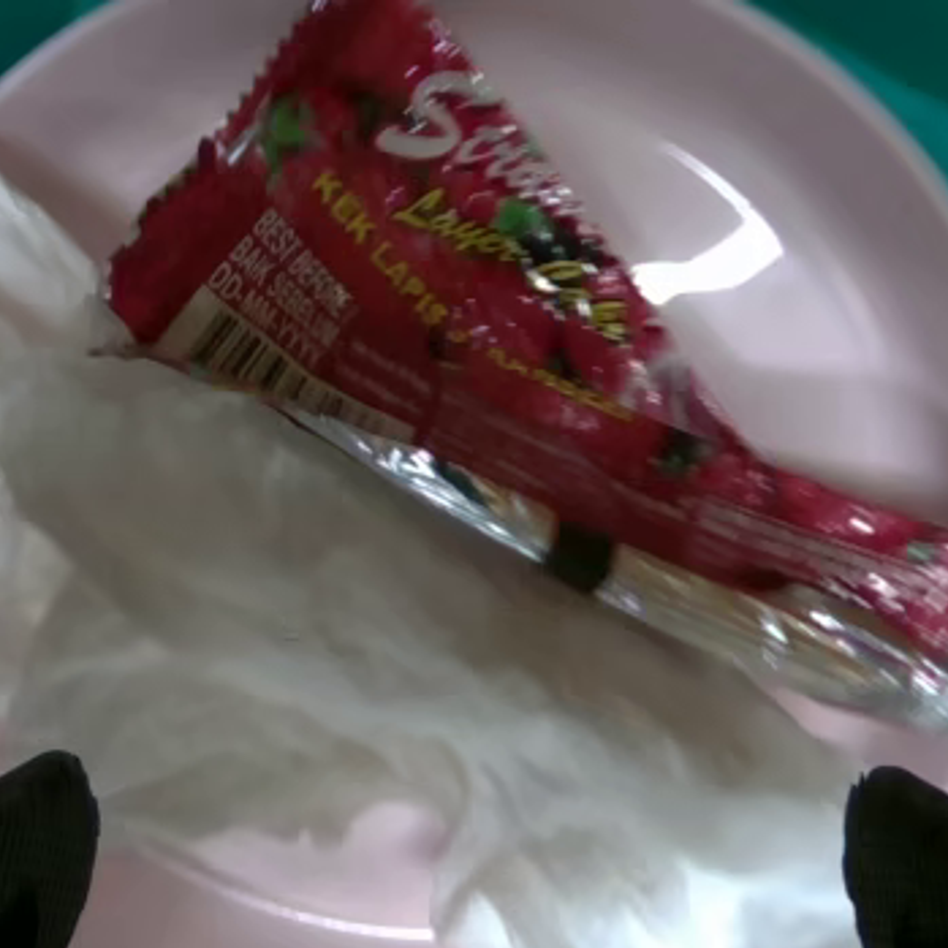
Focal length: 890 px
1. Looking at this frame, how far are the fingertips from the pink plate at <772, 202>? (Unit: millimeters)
96 millimeters.
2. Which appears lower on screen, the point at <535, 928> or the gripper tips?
The point at <535, 928>.
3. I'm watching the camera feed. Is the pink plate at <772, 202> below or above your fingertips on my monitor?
Above.
